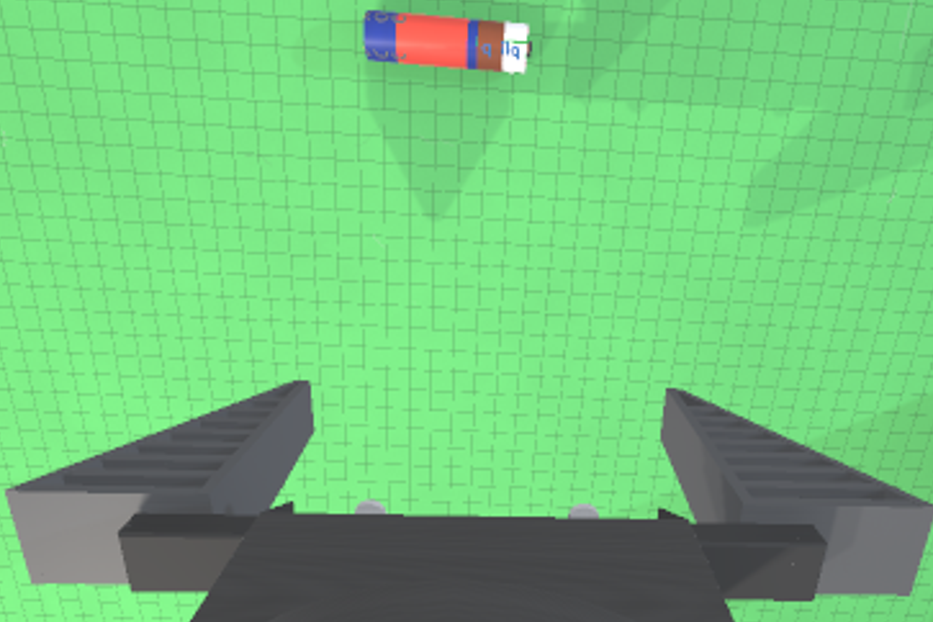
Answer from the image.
1. For the battery, what's the left/right correction for the gripper? Answer in m.
left: 0.014 metres
2. Estimate how much forward motion is left before the fingertips draw level with the battery.
(a) 0.381 metres
(b) 0.064 metres
(c) 0.116 metres
(d) 0.210 metres
(b) 0.064 metres
